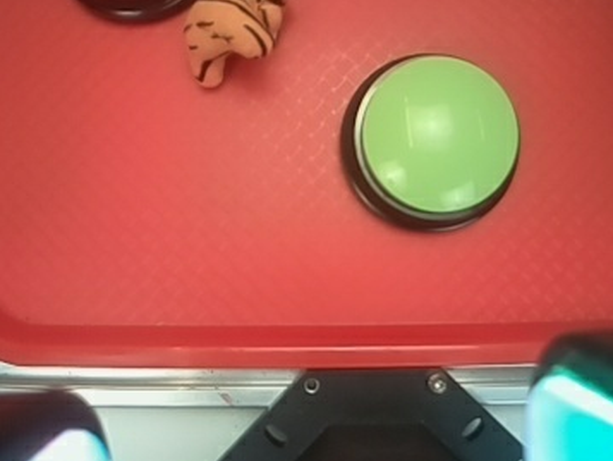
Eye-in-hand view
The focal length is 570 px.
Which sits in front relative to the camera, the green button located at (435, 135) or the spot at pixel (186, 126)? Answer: The green button located at (435, 135) is nearer.
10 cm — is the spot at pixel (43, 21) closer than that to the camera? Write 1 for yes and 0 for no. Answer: 0
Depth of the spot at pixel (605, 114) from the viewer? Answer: Approximately 27.9 cm.
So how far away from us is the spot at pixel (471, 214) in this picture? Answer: The camera is 25.4 cm from the spot at pixel (471, 214).
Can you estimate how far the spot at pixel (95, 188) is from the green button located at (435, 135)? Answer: Around 16.7 cm, point to point.
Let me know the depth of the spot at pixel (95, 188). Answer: About 28.4 cm.
